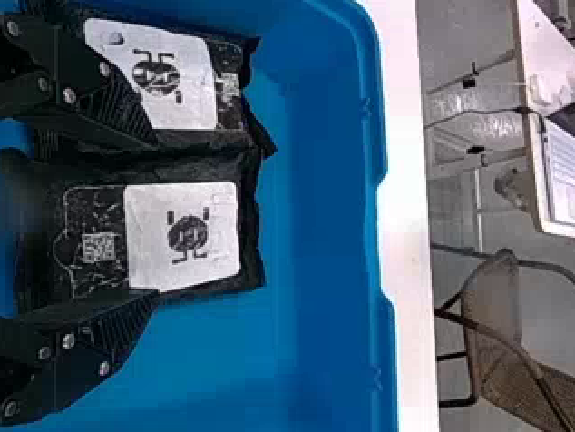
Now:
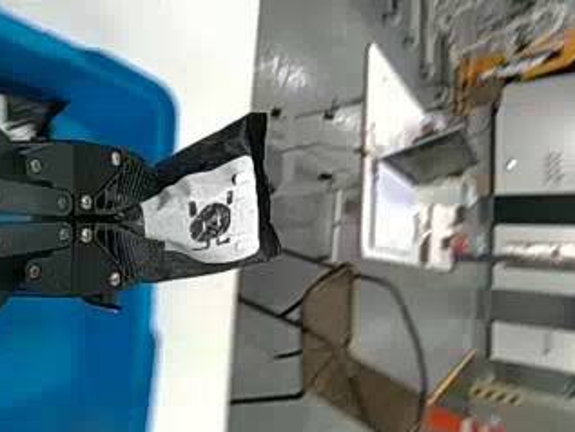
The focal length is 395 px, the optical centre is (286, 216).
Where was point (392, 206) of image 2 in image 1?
[567, 171]
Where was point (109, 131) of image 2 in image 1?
[298, 82]
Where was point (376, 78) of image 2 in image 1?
[528, 26]
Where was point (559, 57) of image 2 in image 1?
out of view
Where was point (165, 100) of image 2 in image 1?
[363, 27]
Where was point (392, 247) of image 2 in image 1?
[574, 220]
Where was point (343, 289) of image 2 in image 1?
[505, 279]
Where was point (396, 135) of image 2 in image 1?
[559, 88]
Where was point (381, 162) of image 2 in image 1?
[547, 120]
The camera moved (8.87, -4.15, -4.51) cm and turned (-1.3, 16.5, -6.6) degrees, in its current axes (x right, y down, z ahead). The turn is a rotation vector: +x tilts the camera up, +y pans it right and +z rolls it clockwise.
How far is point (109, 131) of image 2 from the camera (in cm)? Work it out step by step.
Match in image 1: (298, 82)
Lens distortion: small
Corrected for the turn = (298, 82) rotated by (1.3, -16.5, 6.6) degrees = (199, 64)
Parallax in x = 199 − 109 = 90 px
Pixels from centre = 199 − 286 = -87 px
Depth = (focal length × move right − pixels from centre × move ahead) / parallax = (395 × 8.87 − (-87) × (-4.51)) / 90 = (3503.65 − 392.37) / 90 = 3111.28 / 90 = 34.6 cm
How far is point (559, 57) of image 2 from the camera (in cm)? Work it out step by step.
Match in image 1: out of view, so can't triangulate
Depth by eye ≈ 522.4 cm
